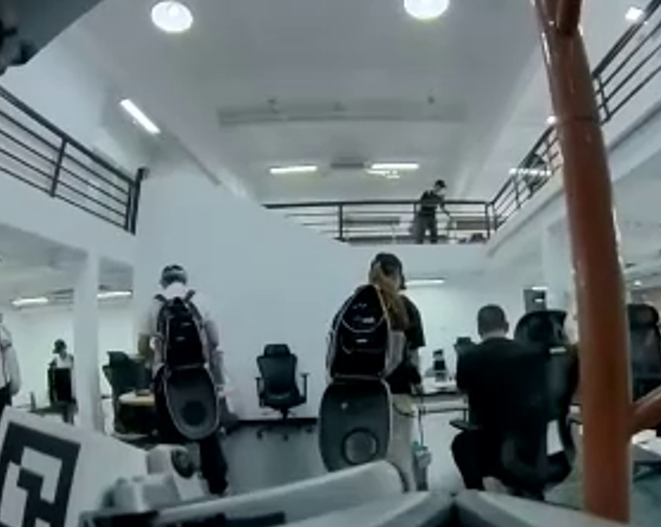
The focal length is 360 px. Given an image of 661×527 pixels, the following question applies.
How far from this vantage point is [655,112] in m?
1.903

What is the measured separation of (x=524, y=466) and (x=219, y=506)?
1.710m

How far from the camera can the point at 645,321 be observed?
1.704m

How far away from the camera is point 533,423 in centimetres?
134.1

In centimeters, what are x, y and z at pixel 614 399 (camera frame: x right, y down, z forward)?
(16.4, 7.9, 15.6)

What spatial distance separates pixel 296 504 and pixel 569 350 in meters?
1.718

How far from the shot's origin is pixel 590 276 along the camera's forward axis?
0.590 ft

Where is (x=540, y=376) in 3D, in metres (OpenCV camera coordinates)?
(0.933, 0.507, 1.371)

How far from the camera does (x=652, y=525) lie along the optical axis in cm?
98.6

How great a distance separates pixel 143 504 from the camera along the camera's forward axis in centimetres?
12.2

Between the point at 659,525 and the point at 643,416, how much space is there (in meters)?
1.989

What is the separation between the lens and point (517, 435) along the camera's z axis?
4.474 feet

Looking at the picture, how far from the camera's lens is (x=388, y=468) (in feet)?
0.432

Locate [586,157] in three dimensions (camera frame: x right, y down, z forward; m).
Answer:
(0.159, -0.076, 0.192)

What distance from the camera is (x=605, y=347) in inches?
6.53
